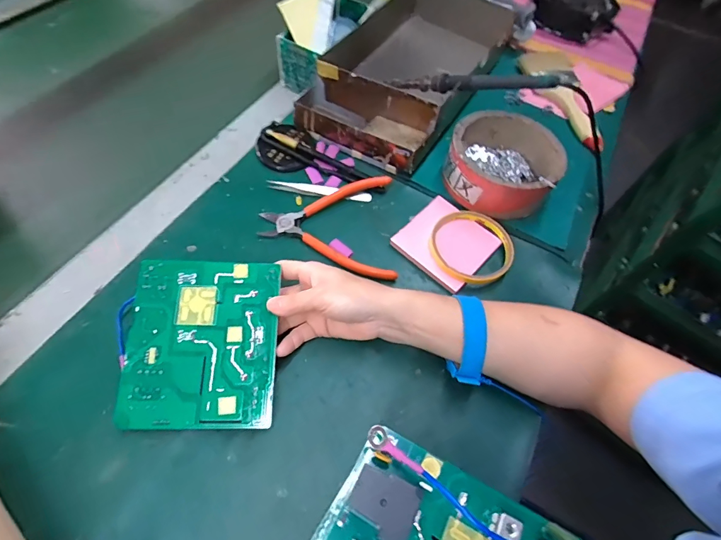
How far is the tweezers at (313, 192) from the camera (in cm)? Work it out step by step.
Edge pixels: (268, 184), (371, 197)
True span across the line of sight: about 11.6 cm
Span in the image = sqrt((371 - 268)^2 + (197 - 184)^2) = 104 px
Focal length: about 390 px
Depth = focal length * true span / span in the image = 390 * 11.6 / 104 = 43.5 cm
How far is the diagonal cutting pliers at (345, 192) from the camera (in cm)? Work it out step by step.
Edge pixels: (260, 213), (397, 277)
True span across the line of sight: about 15.8 cm
Span in the image = sqrt((397 - 260)^2 + (277 - 213)^2) = 151 px
Depth = focal length * true span / span in the image = 390 * 15.8 / 151 = 40.8 cm
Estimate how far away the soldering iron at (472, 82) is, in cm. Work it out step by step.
Edge pixels: (390, 83), (574, 83)
True span across the line of sight: about 21.1 cm
Span in the image = 574 - 390 = 184 px
Depth = focal length * true span / span in the image = 390 * 21.1 / 184 = 44.7 cm
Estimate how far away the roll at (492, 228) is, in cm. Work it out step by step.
Edge pixels: (429, 248), (514, 248)
True span across the line of sight: about 8.9 cm
Span in the image = 514 - 429 = 85 px
Depth = focal length * true span / span in the image = 390 * 8.9 / 85 = 40.8 cm
